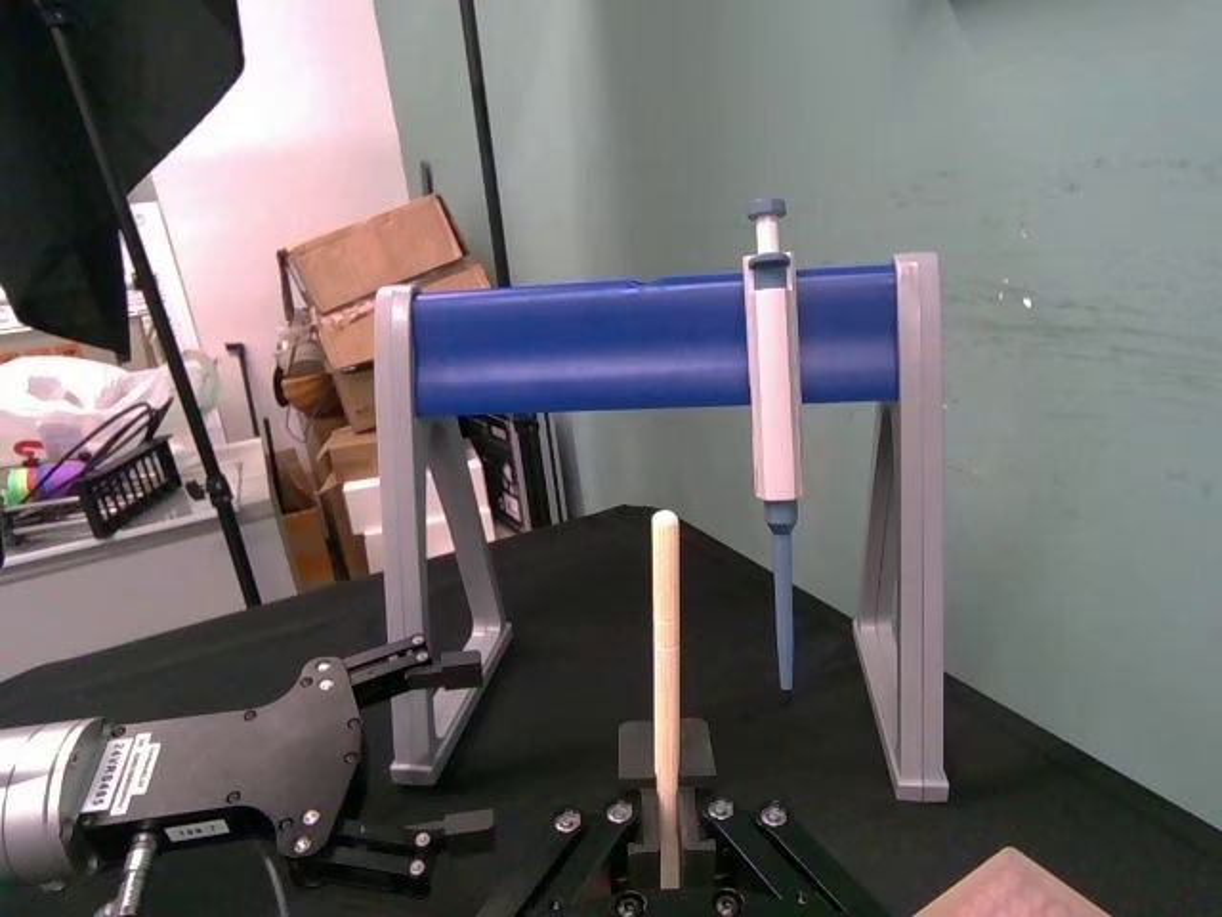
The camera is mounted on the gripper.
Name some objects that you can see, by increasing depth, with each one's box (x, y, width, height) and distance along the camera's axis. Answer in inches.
blue pipette stand: [374, 254, 573, 546]; 14.8 in
black softbox light: [0, 0, 258, 606]; 36.6 in
black wire basket: [78, 436, 103, 103]; 42.2 in
white plastic bag: [0, 352, 220, 114]; 45.5 in
cardboard box: [315, 258, 176, 111]; 63.7 in
cardboard box: [286, 195, 180, 120]; 64.4 in
cardboard box: [317, 426, 61, 57]; 65.2 in
cardboard box: [332, 363, 44, 69]; 66.4 in
cardboard box: [319, 474, 51, 105]; 79.0 in
cardboard box: [269, 449, 67, 143]; 80.6 in

